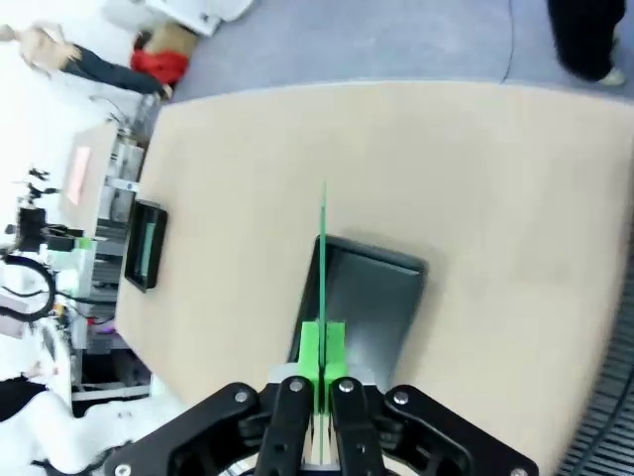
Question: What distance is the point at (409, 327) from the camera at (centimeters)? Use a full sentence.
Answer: The point at (409, 327) has a depth from the camera of 33.4 centimeters.

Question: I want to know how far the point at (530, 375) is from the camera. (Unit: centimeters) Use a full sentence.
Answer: The estimated depth of the point at (530, 375) from the camera is 27.7 centimeters.

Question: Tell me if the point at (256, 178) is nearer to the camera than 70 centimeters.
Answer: Yes

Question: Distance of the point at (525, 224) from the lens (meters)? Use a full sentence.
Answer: From the lens, the point at (525, 224) is about 0.301 meters away.

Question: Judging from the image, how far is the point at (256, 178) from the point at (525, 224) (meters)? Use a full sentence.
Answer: As the crow flies, the point at (256, 178) to the point at (525, 224) is 0.390 meters.

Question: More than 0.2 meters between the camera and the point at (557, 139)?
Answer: Yes

